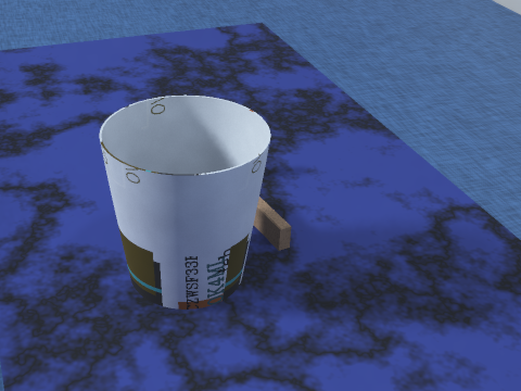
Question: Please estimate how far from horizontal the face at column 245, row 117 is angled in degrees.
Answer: 84 deg

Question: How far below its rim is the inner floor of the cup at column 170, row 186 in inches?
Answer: 3.9 inches

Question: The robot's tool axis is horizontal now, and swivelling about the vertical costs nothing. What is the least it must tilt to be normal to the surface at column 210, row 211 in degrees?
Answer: 7 deg

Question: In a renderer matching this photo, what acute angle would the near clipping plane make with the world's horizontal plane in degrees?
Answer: 57 deg

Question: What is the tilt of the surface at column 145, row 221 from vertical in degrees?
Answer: 7 deg

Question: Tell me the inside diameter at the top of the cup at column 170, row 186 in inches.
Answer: 3.8 inches

